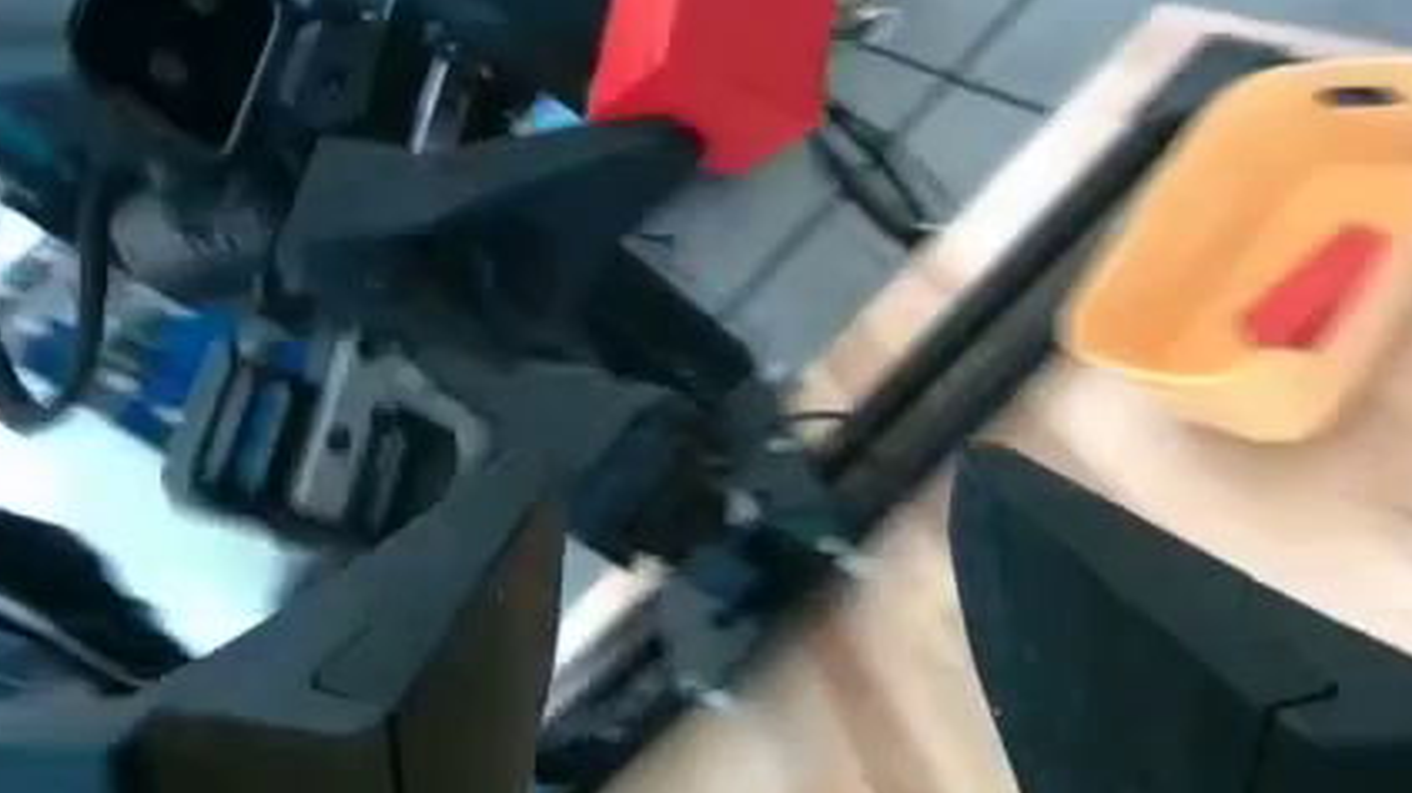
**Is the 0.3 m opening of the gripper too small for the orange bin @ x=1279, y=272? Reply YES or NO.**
NO

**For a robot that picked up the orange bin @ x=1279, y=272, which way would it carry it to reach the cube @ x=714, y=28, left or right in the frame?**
left

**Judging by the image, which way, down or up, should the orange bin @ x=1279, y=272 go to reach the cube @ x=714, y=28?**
up

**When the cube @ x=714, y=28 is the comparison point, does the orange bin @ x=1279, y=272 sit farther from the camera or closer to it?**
farther

